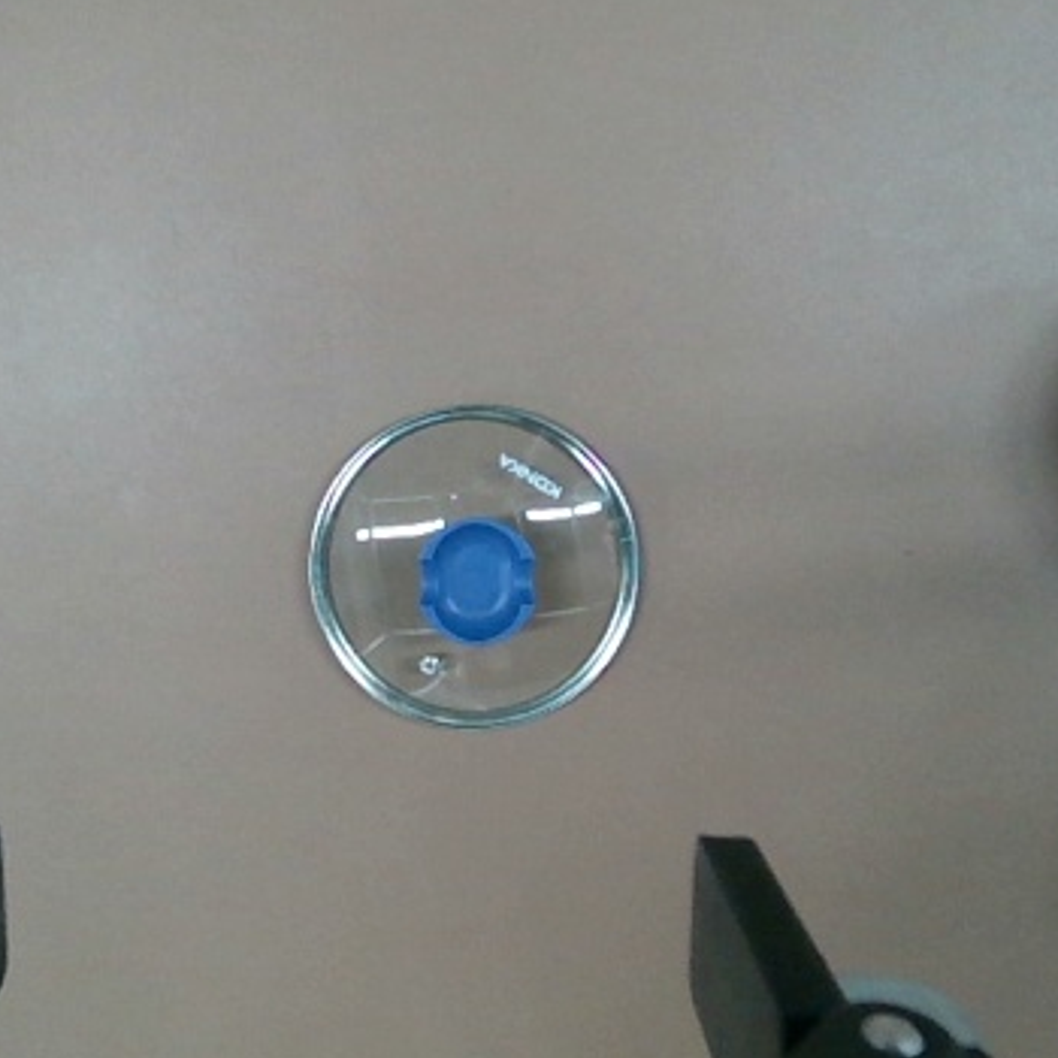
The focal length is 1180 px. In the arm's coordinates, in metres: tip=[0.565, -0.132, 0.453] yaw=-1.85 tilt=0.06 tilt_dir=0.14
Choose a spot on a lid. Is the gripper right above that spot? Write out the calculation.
Lid: pixel (476, 566)
Going straight down, the gripper lands at: (426, 561)
Gap right in the image ≈ 0.025 m
Gap up in the image ≈ -0.003 m
Image right, in the arm's axes = (cos(yaw), sin(yaw)) = (cos(-1.85), sin(-1.85)) = (-0.276, -0.961)
Image up, in the arm's axes = (-sin(yaw), cos(yaw)) = (0.961, -0.276)
Move = gap right × image right + gap up × image up = 0.025 × (-0.276, -0.961) + (-0.003) × (0.961, -0.276) = (-0.010, -0.023) m
New position = tip + move = (0.565, -0.132) + (-0.010, -0.023) = (0.555, -0.155) m
Length of the move = √((-0.010)² + (-0.023)²) = 0.025 m
Lined up (within 0.02 m)? 0.025 ≥ 0.02, so no
